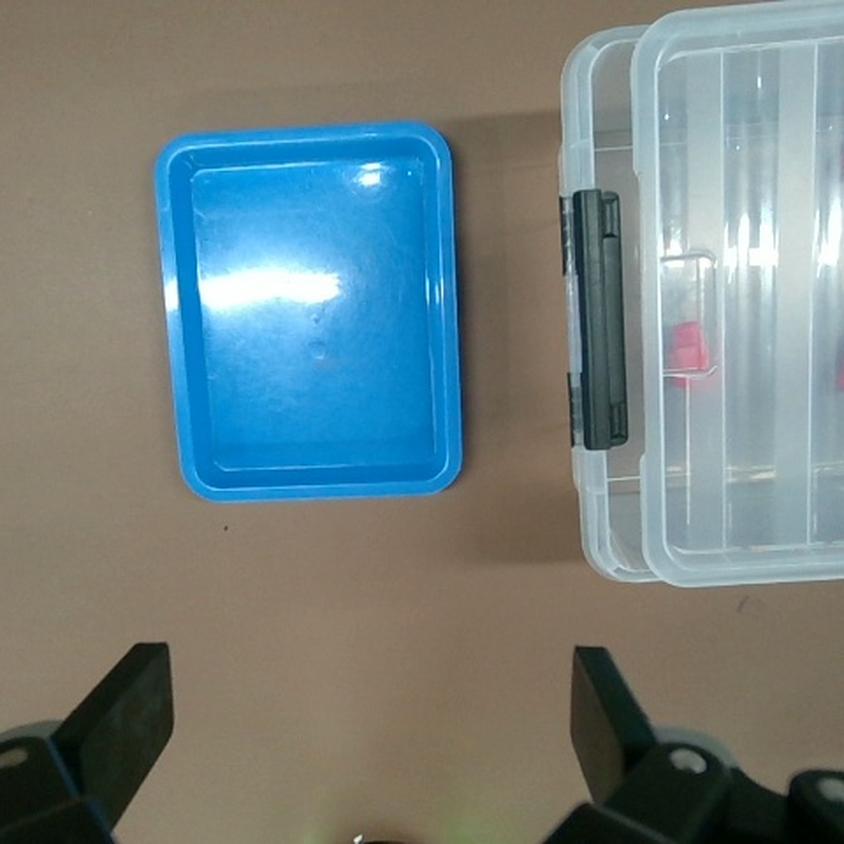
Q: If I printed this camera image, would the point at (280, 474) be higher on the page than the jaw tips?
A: Yes.
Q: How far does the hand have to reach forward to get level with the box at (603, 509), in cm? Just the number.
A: 31.7
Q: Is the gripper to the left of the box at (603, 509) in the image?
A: Yes.
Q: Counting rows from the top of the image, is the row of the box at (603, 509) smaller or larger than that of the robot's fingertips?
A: Smaller.
